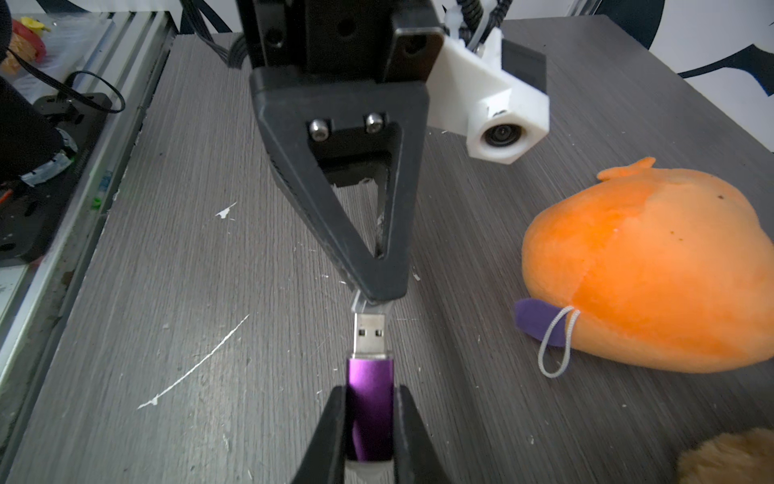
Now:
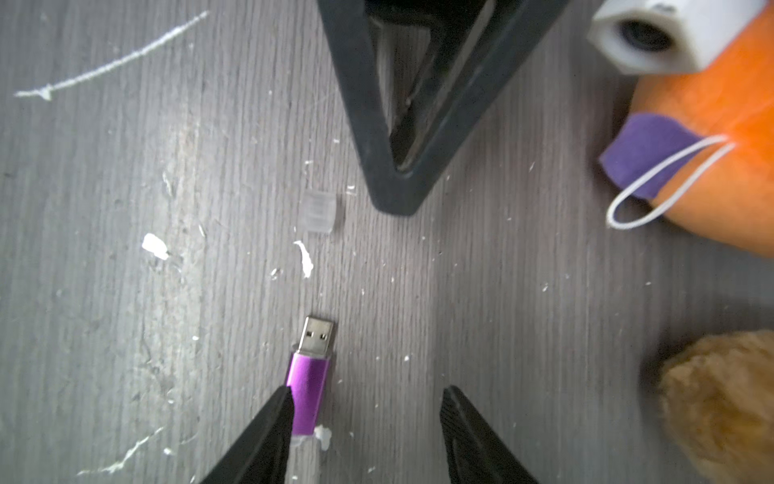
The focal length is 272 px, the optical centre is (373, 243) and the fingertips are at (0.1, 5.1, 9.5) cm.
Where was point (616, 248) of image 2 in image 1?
[577, 383]
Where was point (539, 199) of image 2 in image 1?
[495, 362]
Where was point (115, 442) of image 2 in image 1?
out of view
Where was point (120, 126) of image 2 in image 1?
[197, 408]
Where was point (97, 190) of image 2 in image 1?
[180, 463]
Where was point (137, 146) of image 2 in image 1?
[207, 419]
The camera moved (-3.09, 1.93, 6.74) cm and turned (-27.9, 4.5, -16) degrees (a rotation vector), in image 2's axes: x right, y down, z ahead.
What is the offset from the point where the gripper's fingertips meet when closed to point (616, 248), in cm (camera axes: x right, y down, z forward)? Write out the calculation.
In image 1: (577, 383)
Lens distortion: small
Without the rotation = (577, 383) rotated by (27.9, -4.5, 16) degrees = (499, 276)
Parallax in x = 499 - 616 = -117 px
Pixels from centre = 499 - 373 = 126 px
Depth = (focal length * move right - pixels from centre * move ahead) / parallax = (272 * (-3.09) - 126 * 6.74) / (-117) = (-840.48 - 849.24) / (-117) = -1689.72 / (-117) = 14.4 cm
Right of the camera = (x - centre x) * depth / focal length = (616 - 373) * 14.4 / 272 = 12.9 cm
Down from the camera = (y - centre y) * depth / focal length = (248 - 243) * 14.4 / 272 = 0.3 cm
From the fingertips = (right, down, depth) - fingertips = (12.9, 0.3, 14.4) - (0.1, 5.1, 9.5) = (12.8, -4.8, 4.9) cm
Is that point where the fingertips would close? no
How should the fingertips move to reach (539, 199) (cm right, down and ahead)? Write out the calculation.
In image 1: (495, 362)
Lens distortion: small
Without the rotation = (495, 362) rotated by (27.9, -4.5, 16) degrees = (444, 245)
Parallax in x = 444 - 539 = -95 px
Pixels from centre = 444 - 373 = 71 px
Depth = (focal length * move right - pixels from centre * move ahead) / parallax = (272 * (-3.09) - 71 * 6.74) / (-95) = (-840.48 - 478.54) / (-95) = -1319.02 / (-95) = 13.9 cm
Right of the camera: about 8.6 cm
Down from the camera: about -2.1 cm
From the fingertips = (right, down, depth) - fingertips = (8.6, -2.1, 13.9) - (0.1, 5.1, 9.5) = (8.5, -7.2, 4.4) cm
Is that point where the fingertips would close? no
